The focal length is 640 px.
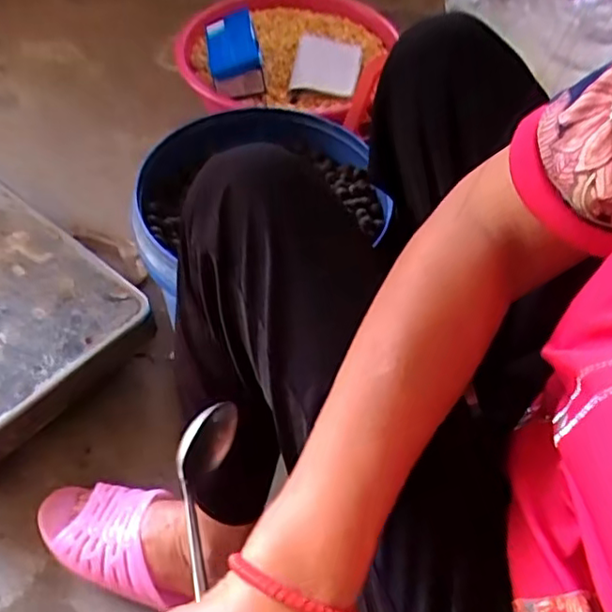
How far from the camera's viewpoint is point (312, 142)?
2.319 ft

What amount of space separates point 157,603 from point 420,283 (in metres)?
0.455

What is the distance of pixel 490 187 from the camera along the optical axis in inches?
13.56

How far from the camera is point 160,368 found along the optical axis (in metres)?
0.793

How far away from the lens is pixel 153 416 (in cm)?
78.3

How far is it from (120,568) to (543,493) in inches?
17.18

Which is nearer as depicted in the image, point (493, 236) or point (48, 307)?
point (493, 236)

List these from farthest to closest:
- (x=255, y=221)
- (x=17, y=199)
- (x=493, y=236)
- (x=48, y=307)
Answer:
(x=17, y=199), (x=48, y=307), (x=255, y=221), (x=493, y=236)

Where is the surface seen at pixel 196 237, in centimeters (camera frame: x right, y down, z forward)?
(-6.9, -4.3, 40.2)

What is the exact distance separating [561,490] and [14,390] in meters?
0.551

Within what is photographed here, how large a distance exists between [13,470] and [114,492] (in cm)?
12.5

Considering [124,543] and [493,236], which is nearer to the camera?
[493,236]

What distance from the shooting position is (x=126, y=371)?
29.85 inches

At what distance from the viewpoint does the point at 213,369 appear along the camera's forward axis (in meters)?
0.433

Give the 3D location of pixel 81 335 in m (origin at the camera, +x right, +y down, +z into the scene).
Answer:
(-0.250, 0.033, 0.712)

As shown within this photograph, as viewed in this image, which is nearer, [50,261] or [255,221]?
[255,221]

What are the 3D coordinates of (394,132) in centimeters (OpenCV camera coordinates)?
(7.2, -14.1, 52.2)

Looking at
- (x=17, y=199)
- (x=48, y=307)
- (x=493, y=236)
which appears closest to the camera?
(x=493, y=236)

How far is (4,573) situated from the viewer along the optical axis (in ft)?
2.119

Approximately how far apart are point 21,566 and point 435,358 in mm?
545

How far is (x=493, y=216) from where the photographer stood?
0.334 m

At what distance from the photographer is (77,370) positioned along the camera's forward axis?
0.700 m

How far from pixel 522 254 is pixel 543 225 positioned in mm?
19
